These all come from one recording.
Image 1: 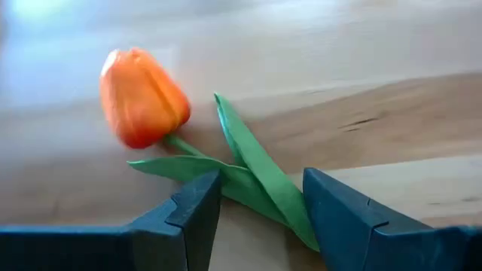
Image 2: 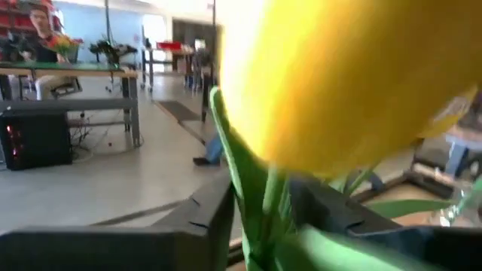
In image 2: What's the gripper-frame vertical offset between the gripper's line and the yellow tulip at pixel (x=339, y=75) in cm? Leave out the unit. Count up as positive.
+5.0
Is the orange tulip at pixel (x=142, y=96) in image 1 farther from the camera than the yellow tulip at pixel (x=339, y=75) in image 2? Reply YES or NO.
YES
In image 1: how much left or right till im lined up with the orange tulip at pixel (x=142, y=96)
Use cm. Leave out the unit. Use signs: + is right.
-5.4
